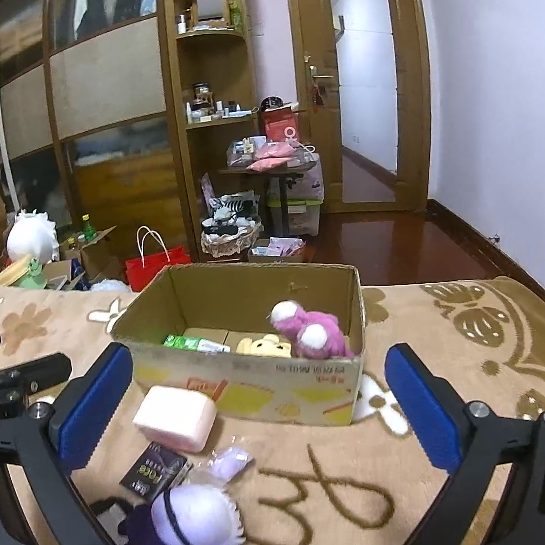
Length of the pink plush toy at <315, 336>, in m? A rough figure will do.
0.07 metres
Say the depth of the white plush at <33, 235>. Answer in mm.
910 millimetres
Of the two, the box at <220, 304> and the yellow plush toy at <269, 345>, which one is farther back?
The box
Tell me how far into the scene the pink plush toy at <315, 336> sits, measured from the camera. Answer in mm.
218 millimetres
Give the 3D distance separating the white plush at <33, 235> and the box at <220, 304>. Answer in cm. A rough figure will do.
96 centimetres
